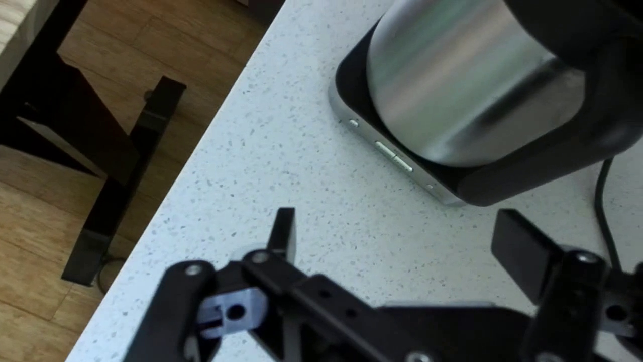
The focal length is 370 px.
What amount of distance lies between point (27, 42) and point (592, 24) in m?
0.531

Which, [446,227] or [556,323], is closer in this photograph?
[556,323]

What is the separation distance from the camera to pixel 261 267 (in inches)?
4.29

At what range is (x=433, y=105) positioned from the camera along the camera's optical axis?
9.79 inches

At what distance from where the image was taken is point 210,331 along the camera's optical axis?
0.353ft

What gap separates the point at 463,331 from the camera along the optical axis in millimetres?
86

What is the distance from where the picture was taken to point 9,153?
41.30 inches

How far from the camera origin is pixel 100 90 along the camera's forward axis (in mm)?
1166

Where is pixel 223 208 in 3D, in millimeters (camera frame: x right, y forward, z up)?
(-80, 294, -21)

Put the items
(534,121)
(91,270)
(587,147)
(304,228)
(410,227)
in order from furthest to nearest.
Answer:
(91,270) → (410,227) → (304,228) → (534,121) → (587,147)

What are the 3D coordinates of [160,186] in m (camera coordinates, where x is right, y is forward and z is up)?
(-0.511, 1.150, -0.012)

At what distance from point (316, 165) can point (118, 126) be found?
634mm

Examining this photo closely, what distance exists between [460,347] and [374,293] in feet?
0.769

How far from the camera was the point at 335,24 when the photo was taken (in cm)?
35.7

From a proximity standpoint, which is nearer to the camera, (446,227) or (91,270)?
(446,227)

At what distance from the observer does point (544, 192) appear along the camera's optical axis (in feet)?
1.237

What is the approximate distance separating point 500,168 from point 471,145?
0.049m

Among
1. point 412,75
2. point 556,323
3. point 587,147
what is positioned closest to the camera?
point 556,323

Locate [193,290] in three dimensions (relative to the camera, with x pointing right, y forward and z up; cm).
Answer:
(-3.4, 9.7, -2.8)

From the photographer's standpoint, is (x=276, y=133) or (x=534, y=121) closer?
(x=534, y=121)

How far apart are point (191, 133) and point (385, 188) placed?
1.018 metres

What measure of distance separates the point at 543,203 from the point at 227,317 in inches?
14.27

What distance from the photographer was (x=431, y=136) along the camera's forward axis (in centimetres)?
26.8
